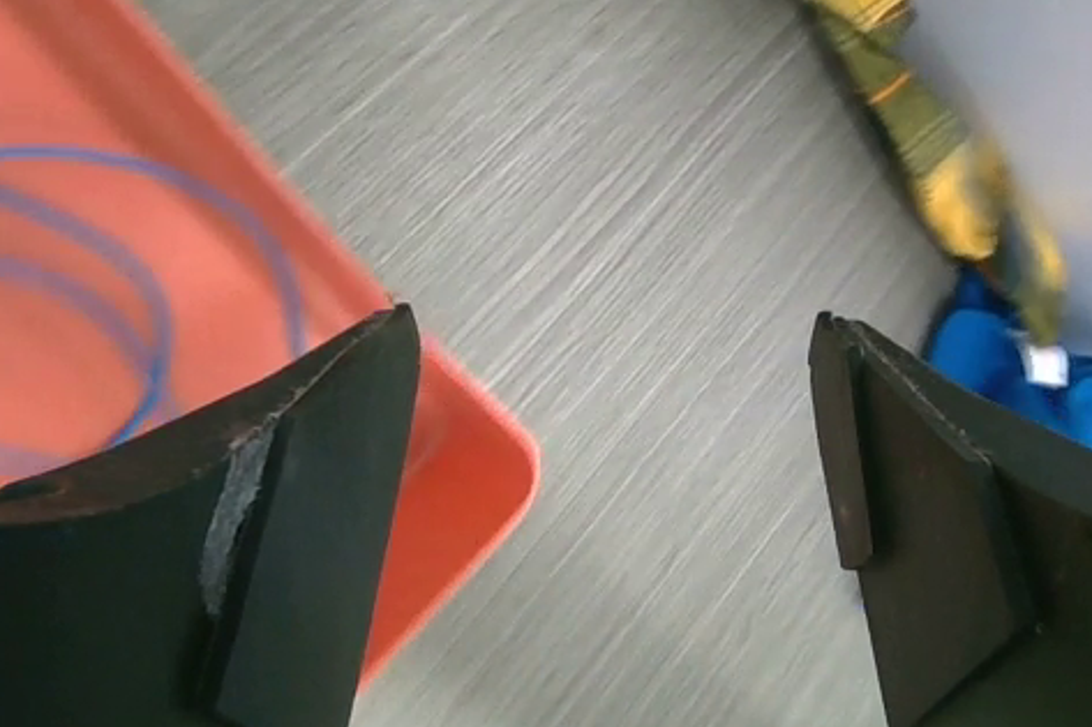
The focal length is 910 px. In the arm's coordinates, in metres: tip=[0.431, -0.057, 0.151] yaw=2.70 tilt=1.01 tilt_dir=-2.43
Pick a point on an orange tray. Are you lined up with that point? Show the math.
Orange tray: at (24, 49)
Spot straight below the gripper: (370, 298)
Error right in the picture ~ -0.085 m
Error up in the picture ~ 0.061 m
Picture right, in the arm's axes = (cos(yaw), sin(yaw)) = (cos(2.70), sin(2.70)) = (-0.904, 0.427)
Picture up, in the arm's axes = (-sin(yaw), cos(yaw)) = (-0.427, -0.904)
Move = error right * picture right + error up * picture up = -0.085 * (-0.904, 0.427) + 0.061 * (-0.427, -0.904) = (0.051, -0.091) m
Goal = tip + move = (0.431, -0.057) + (0.051, -0.091) = (0.482, -0.148) m
Length of the move = sqrt(0.051**2 + (-0.091)**2) = 0.104 m
Lined up (within 0.02 m)? 0.104 >= 0.02, so no
